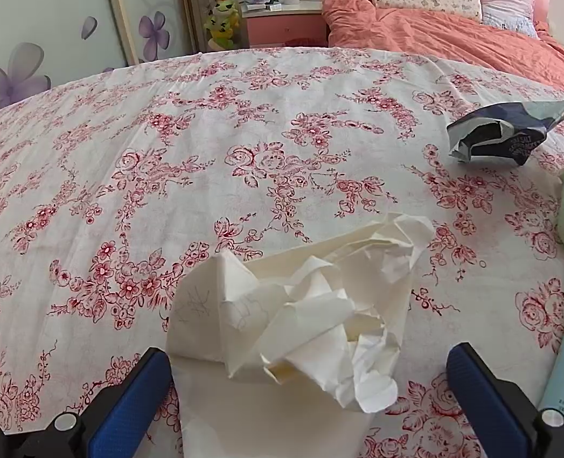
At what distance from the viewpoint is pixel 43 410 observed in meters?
0.098

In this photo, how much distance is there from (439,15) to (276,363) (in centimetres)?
191.3

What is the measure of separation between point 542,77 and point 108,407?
1.579 m

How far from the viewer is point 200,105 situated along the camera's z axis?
23.6cm

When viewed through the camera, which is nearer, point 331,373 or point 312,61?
point 331,373

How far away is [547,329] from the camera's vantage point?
0.345 ft

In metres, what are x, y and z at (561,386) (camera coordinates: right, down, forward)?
(0.102, 0.056, 0.079)

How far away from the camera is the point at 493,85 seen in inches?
9.99

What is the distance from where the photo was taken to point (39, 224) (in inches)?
6.74

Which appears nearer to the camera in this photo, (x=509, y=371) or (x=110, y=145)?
(x=509, y=371)

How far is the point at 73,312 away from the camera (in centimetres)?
12.9

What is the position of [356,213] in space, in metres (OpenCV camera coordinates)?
(0.035, -0.007, 0.154)

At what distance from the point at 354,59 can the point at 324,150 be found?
0.161 metres

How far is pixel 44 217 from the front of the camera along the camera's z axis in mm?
175

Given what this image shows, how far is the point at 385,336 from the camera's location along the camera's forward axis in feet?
0.286

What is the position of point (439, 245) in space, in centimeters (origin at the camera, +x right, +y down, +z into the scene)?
(7.1, 0.7, 13.9)

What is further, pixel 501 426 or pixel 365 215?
pixel 365 215

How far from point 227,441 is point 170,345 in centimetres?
4.1

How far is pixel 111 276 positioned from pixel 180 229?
0.041 m

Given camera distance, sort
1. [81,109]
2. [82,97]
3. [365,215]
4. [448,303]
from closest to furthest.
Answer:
[448,303], [365,215], [81,109], [82,97]

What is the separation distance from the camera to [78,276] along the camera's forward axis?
0.467 feet

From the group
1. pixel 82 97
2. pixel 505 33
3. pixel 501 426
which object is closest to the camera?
pixel 501 426

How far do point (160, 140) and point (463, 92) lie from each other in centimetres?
24.2
